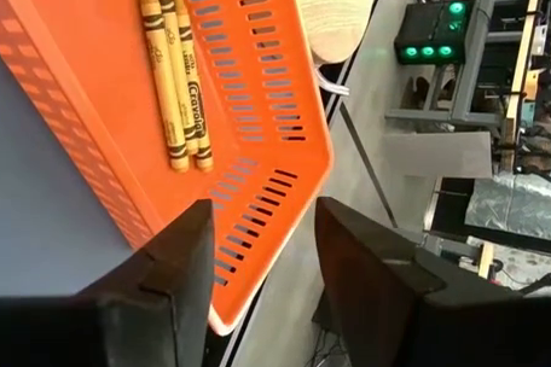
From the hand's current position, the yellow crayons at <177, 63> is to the left.
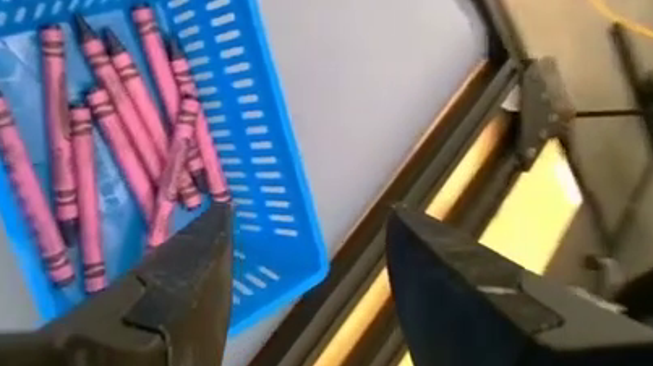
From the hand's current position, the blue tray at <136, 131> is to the left.
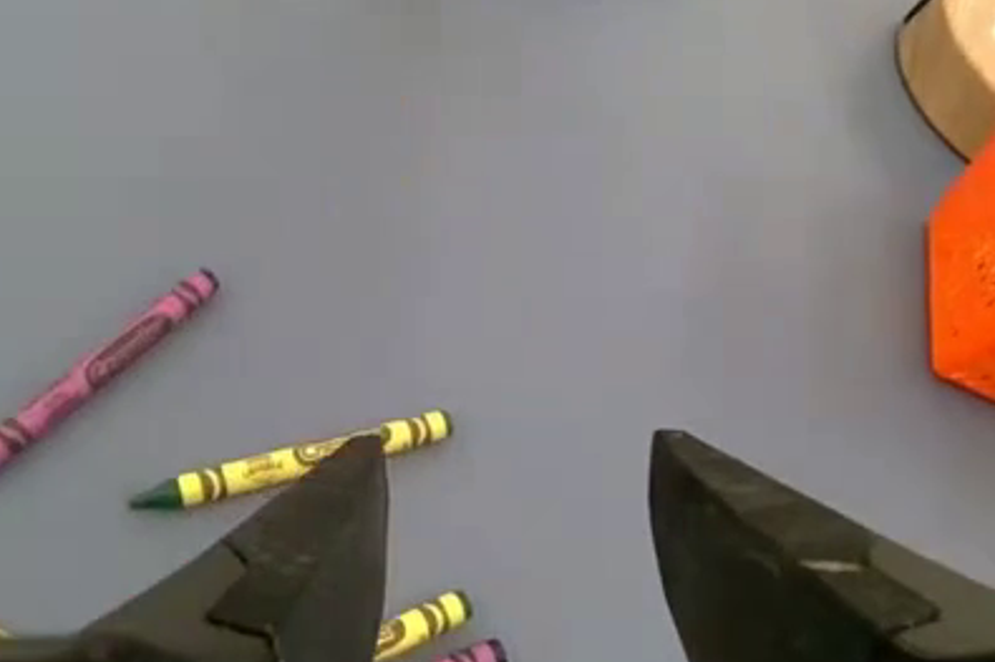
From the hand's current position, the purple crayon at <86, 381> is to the left.
